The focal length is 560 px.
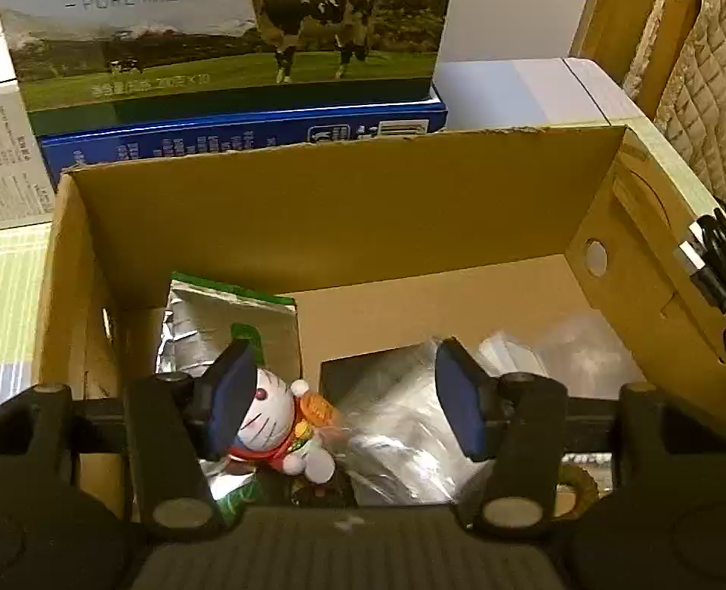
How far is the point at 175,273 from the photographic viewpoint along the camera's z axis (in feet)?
1.07

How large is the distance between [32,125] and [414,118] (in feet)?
0.85

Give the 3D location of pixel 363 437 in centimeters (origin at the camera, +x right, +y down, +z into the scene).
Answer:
(0.0, 6.8, 26.4)

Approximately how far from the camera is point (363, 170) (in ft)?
0.98

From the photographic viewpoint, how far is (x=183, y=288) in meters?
0.33

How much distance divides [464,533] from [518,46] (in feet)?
2.63

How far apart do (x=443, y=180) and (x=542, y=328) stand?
13.5 cm

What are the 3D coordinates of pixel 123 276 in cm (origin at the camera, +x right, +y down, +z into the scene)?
(-14.5, -0.8, 32.2)

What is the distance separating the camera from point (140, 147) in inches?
13.39

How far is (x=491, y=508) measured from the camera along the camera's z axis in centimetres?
6.6

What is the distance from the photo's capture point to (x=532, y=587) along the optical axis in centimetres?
5.2

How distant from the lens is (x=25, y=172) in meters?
0.34

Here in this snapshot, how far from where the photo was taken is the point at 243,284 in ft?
1.17

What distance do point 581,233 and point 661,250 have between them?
9.3 centimetres

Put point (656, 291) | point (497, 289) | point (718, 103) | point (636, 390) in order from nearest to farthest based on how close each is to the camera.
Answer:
1. point (636, 390)
2. point (656, 291)
3. point (497, 289)
4. point (718, 103)

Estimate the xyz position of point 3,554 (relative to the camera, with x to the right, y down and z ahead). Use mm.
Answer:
(-39, 31, 49)

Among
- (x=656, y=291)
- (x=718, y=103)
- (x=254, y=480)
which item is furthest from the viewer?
(x=718, y=103)

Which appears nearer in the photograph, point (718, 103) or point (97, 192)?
point (97, 192)

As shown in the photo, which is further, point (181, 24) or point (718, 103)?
point (718, 103)

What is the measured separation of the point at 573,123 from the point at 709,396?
343mm

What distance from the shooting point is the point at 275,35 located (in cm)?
30.4

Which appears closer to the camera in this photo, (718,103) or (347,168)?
(347,168)

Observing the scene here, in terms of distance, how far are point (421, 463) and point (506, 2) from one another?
28.18 inches
